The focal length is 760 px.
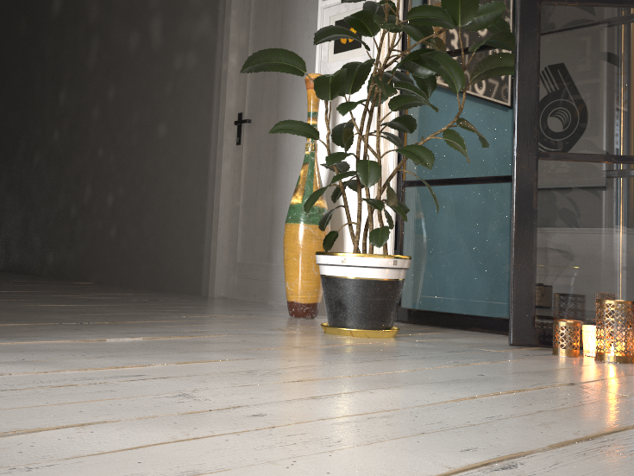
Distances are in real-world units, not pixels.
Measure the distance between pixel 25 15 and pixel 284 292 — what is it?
4.49m

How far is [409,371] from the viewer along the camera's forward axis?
1938mm

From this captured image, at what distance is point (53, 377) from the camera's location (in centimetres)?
156

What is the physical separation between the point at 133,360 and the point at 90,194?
14.3 feet

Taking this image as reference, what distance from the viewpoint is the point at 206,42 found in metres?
4.94

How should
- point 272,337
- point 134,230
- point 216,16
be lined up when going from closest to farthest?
point 272,337, point 216,16, point 134,230

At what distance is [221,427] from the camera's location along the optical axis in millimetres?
1194

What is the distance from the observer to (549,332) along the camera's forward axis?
2.62 meters

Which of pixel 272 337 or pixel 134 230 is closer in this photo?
pixel 272 337

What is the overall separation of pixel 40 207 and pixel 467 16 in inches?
189

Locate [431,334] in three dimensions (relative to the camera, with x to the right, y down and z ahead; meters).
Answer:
(0.44, 0.37, 3.02)

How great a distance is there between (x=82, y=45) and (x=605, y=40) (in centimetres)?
472

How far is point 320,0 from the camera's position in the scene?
12.5 feet

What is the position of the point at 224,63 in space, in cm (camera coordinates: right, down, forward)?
(-60, -113, 486)

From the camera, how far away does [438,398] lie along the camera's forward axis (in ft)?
5.14

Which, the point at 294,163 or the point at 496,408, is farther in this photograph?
the point at 294,163

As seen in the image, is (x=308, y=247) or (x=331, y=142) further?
(x=331, y=142)

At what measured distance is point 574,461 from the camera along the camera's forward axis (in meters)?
1.12

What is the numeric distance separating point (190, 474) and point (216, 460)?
75mm

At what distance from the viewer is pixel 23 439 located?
1070 mm

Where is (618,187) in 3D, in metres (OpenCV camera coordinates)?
(1.03, -0.17, 2.64)

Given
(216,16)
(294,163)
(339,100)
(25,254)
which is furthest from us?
(25,254)

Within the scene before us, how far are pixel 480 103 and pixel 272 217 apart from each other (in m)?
1.67
